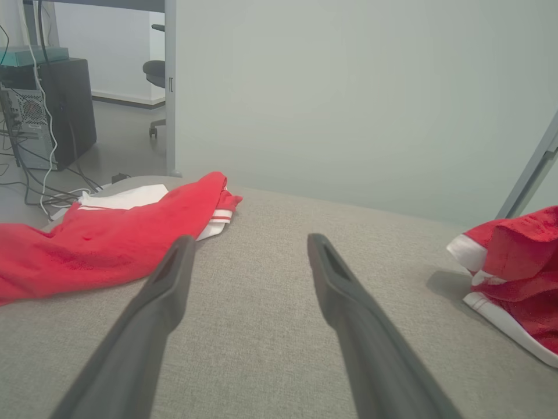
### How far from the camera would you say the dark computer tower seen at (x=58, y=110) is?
1239 mm

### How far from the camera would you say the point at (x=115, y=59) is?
2622 mm

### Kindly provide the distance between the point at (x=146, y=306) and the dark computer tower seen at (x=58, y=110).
1603 mm

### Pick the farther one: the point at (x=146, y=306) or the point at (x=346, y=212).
the point at (x=346, y=212)

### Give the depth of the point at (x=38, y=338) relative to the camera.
219 mm

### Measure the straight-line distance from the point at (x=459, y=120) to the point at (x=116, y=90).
3025 mm

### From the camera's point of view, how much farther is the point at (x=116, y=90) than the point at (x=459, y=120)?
1985 mm

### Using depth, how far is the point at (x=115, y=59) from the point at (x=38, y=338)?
3155 mm

